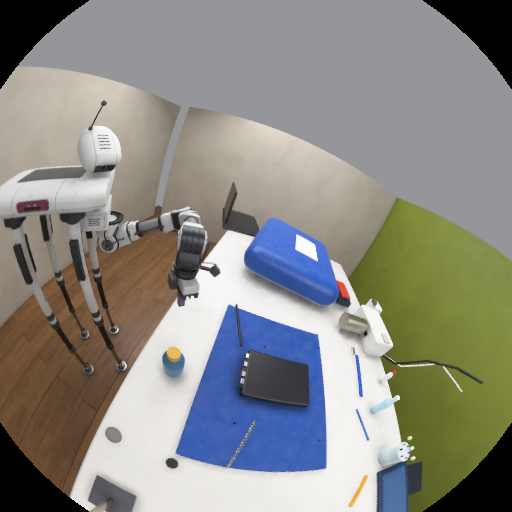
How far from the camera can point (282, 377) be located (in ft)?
2.099

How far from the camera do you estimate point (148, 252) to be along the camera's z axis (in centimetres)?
210.4

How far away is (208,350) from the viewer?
2.257ft

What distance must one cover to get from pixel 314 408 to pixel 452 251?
184.9 centimetres

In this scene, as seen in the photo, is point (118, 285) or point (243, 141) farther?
point (243, 141)

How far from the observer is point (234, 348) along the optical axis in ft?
2.406

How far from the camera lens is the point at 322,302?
3.822ft

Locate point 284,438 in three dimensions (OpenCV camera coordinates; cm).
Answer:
(10.5, 67.1, 43.2)

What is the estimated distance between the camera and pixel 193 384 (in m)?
0.536

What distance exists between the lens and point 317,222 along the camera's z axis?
8.387 feet

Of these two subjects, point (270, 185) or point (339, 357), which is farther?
point (270, 185)

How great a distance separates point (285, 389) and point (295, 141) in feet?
8.413

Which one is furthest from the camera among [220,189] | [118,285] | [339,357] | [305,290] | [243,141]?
[220,189]

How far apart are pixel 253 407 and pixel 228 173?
101.50 inches

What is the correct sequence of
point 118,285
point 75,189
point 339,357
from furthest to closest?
point 118,285 > point 339,357 > point 75,189

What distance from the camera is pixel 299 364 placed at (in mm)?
721

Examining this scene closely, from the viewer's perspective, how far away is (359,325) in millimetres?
1018

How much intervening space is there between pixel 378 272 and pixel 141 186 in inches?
143.40

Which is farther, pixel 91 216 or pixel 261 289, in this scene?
pixel 261 289

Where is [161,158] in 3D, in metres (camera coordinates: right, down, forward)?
(-1.500, -1.548, 2.370)

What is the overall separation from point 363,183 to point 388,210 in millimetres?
619

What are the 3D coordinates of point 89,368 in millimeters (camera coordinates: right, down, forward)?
(-1182, 799, 740)

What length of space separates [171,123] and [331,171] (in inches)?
97.63
